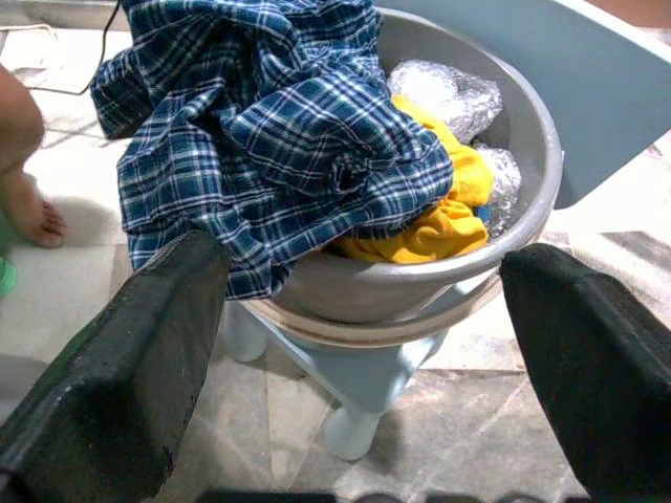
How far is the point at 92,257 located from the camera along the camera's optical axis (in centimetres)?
91.1

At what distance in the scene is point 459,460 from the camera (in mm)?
750

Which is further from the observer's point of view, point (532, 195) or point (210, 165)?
point (532, 195)

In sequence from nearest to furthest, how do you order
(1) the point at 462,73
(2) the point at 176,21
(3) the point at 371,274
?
(2) the point at 176,21
(3) the point at 371,274
(1) the point at 462,73

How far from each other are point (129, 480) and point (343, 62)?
0.901 ft

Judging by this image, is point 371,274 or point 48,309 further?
point 48,309

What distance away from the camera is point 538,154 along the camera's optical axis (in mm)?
366

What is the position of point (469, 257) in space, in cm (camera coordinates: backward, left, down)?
(-29.2, -9.3, 0.7)

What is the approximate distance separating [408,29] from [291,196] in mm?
299

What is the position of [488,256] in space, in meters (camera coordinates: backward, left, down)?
(-0.296, -0.107, 0.006)

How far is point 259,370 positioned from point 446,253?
23.36 inches

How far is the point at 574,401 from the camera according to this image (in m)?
0.07

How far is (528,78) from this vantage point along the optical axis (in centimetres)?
42.5

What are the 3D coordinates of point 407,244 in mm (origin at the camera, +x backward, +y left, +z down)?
(-305, -52, -2)

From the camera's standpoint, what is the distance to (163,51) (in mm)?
241

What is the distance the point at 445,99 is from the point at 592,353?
0.38 metres

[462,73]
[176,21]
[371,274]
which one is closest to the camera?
[176,21]

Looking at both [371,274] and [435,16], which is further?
[435,16]

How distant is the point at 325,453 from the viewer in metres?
0.74

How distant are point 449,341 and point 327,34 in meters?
0.72

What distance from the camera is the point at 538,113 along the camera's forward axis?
0.38 m

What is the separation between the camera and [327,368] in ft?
1.81

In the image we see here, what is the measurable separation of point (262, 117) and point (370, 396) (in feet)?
1.37
